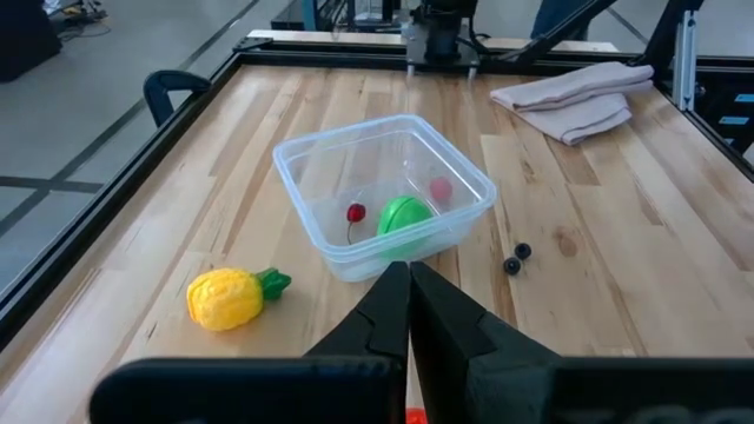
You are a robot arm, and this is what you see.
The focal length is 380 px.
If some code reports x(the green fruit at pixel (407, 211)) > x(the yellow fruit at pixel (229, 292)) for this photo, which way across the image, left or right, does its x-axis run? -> Right.
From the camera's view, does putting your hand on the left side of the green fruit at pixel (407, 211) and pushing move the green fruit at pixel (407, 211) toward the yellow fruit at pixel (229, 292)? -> No.
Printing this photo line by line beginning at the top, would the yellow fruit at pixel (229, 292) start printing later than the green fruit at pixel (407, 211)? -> Yes.
